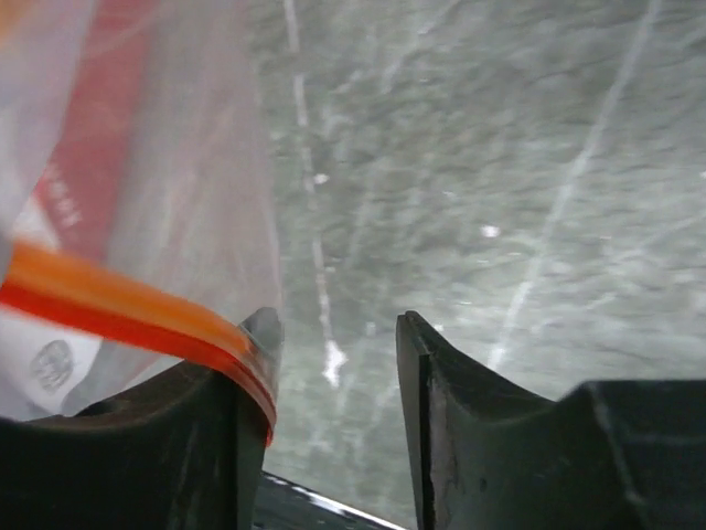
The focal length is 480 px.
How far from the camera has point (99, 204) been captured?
16.86 inches

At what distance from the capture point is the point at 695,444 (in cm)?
3.2

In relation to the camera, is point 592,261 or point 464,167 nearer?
point 592,261

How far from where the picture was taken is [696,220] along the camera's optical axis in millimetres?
205

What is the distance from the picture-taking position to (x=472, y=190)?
25.4 centimetres

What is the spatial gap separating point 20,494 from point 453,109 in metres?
0.243

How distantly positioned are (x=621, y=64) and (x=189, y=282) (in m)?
0.339

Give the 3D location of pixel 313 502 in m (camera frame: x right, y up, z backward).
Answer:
(-0.033, -0.198, -0.397)

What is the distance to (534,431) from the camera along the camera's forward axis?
0.044 meters

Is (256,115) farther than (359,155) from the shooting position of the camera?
Yes

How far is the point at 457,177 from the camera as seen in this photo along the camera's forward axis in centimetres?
25.7

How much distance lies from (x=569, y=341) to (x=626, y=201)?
7.7 cm

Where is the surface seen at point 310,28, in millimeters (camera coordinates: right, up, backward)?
(-25, 139, -279)

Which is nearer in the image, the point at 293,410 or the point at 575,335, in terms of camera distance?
the point at 575,335

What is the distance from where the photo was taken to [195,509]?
0.252 feet

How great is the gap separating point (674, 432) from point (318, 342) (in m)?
0.319

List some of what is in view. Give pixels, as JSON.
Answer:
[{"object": "zipper", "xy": [99, 298]}]

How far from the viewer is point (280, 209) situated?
0.329 m
